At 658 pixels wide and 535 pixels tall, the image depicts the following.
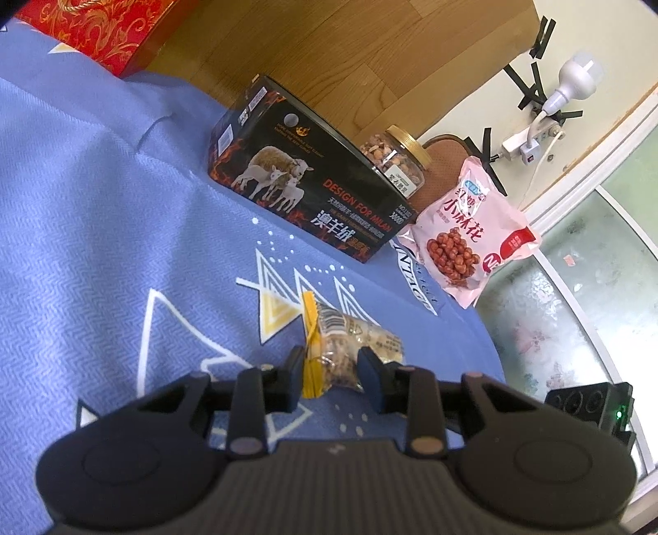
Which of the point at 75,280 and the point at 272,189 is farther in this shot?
the point at 272,189

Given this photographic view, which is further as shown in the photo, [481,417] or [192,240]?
[192,240]

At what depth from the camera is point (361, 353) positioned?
0.137 meters

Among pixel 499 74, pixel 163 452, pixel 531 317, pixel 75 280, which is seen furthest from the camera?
pixel 531 317

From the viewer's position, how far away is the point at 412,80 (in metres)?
0.399

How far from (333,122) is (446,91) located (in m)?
0.207

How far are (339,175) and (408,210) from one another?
9.5 centimetres

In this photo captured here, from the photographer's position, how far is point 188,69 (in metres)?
0.303

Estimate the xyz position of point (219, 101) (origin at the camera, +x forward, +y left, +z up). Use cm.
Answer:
(35.1, 16.3, 25.3)

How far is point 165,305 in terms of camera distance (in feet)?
0.390

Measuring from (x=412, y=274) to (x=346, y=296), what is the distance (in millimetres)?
249

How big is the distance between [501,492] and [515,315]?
30.20 inches

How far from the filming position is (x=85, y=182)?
10.9cm

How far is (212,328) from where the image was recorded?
0.134 m

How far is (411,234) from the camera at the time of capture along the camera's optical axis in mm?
604

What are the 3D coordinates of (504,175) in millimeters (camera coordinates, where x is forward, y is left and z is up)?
(601, -389, 249)

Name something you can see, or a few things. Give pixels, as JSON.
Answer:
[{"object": "snack packet", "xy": [353, 345]}]

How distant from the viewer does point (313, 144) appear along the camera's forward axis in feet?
0.735
